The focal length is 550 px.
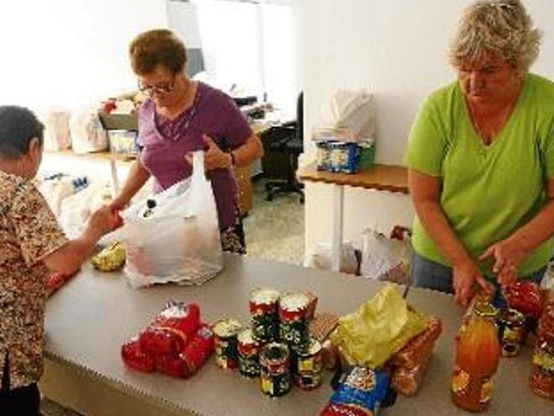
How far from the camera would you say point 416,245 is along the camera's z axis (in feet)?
5.08

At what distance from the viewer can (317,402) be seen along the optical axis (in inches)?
41.3

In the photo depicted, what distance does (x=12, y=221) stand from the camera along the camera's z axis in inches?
45.7

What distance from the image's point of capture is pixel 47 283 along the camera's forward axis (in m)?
1.41

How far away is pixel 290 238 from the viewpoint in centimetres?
406

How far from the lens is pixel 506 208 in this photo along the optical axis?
135 cm

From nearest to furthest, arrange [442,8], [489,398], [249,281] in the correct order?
[489,398] < [249,281] < [442,8]

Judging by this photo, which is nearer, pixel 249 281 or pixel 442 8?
pixel 249 281

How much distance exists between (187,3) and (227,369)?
4.42m

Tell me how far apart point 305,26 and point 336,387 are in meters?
2.23

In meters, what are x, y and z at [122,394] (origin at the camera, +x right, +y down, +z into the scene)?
(-0.39, 0.47, 1.36)

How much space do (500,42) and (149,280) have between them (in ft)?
3.49

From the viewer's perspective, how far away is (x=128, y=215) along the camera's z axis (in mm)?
1453

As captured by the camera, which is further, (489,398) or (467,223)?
(467,223)

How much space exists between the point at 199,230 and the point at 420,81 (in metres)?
1.62

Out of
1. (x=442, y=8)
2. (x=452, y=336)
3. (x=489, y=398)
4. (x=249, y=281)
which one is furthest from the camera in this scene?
(x=442, y=8)

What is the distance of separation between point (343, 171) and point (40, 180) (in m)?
2.29

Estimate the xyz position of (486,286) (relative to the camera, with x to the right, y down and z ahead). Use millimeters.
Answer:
(493, 184, 1285)

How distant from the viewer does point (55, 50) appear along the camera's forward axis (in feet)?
14.7

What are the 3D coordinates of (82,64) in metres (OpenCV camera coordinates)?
(-1.60, -1.18, 4.48)

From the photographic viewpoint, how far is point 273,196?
198 inches

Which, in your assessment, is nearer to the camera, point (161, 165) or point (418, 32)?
point (161, 165)

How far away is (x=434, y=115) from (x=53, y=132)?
3.07 m
